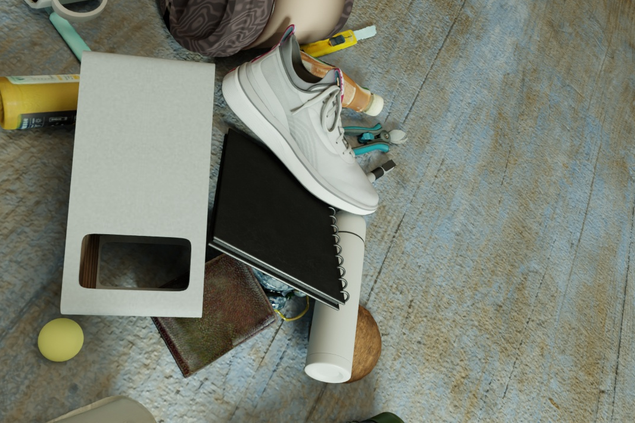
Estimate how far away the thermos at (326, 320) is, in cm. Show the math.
Edge pixels: (351, 213), (325, 382)
Real size across the view ~ 21.1 cm
Size in the image = sqrt((351 - 325)**2 + (382 - 213)**2) = 171 px
Focal length ~ 550 px
Depth = focal length * real size / size in the image = 550 * 21.1 / 171 = 67.9 cm
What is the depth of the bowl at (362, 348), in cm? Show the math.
Edge pixels: (362, 306), (347, 382)
Real size across the view ~ 9.9 cm
Size in the image = sqrt((362 - 347)**2 + (382 - 306)**2) = 77 px
Depth = focal length * real size / size in the image = 550 * 9.9 / 77 = 70.7 cm
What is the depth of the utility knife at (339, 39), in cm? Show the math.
Edge pixels: (303, 52), (375, 27)
Real size across the view ~ 12.3 cm
Size in the image = sqrt((375 - 303)**2 + (52 - 27)**2) = 76 px
Depth = focal length * real size / size in the image = 550 * 12.3 / 76 = 89.0 cm
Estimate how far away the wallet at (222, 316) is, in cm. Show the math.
Edge pixels: (163, 341), (258, 282)
Real size across the view ~ 12.1 cm
Size in the image = sqrt((258 - 163)**2 + (341 - 282)**2) = 112 px
Depth = focal length * real size / size in the image = 550 * 12.1 / 112 = 59.4 cm
